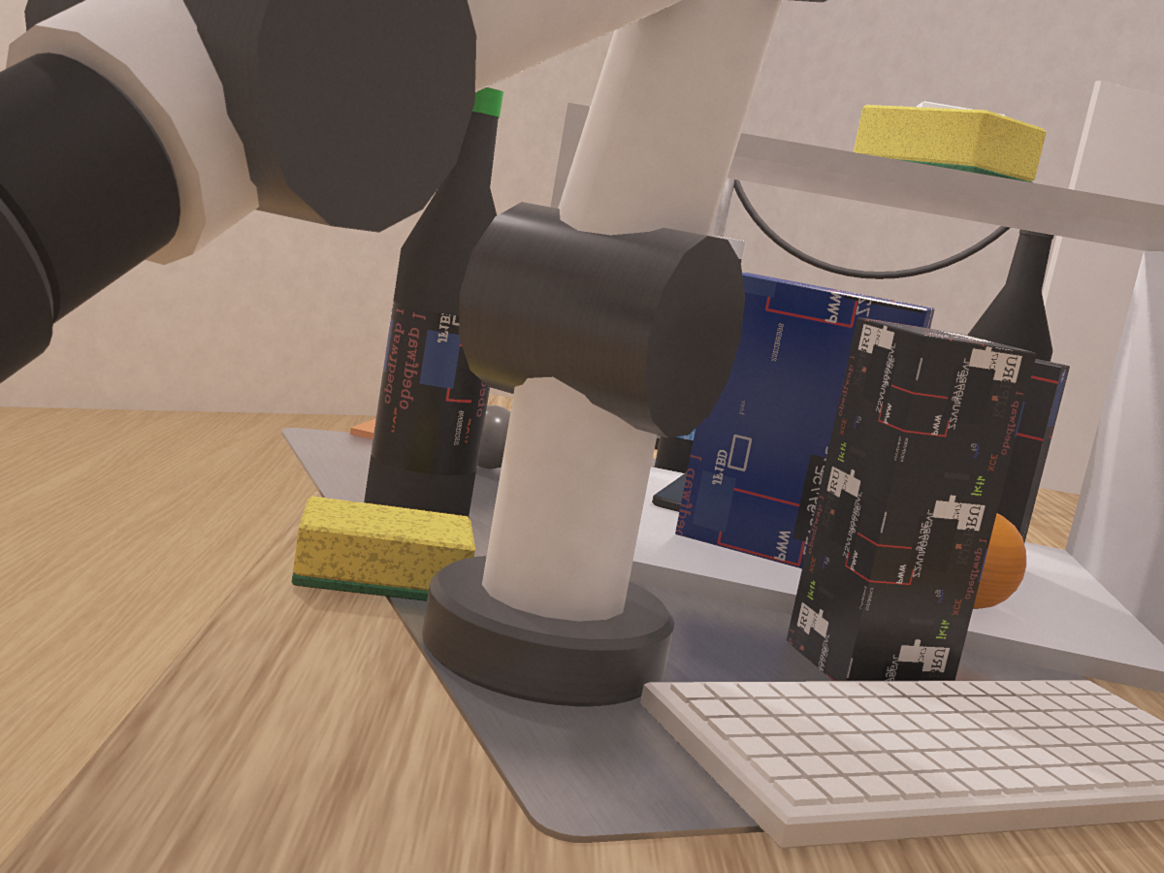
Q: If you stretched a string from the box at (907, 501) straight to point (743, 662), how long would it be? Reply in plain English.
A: Best guess: 130 millimeters.
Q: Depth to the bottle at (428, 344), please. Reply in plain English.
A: Somewhere near 793 millimeters.
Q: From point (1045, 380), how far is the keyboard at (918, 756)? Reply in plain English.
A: They're about 451 millimeters apart.
